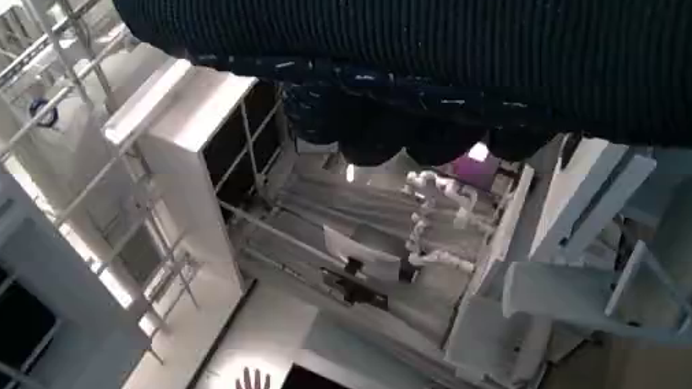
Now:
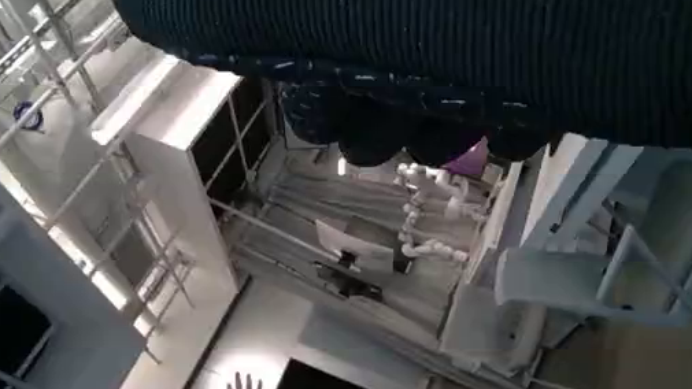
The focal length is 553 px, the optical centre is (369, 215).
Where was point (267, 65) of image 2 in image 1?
on the gripper
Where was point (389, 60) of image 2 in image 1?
on the gripper
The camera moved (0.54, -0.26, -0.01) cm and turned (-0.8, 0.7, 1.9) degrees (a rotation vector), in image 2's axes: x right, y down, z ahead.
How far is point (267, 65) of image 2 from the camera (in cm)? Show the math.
Match in image 1: it moves with the camera, so can't triangulate
Depth by eye: about 8.3 cm
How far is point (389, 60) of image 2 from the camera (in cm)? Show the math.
Match in image 1: it moves with the camera, so can't triangulate
Depth by eye: about 7.4 cm
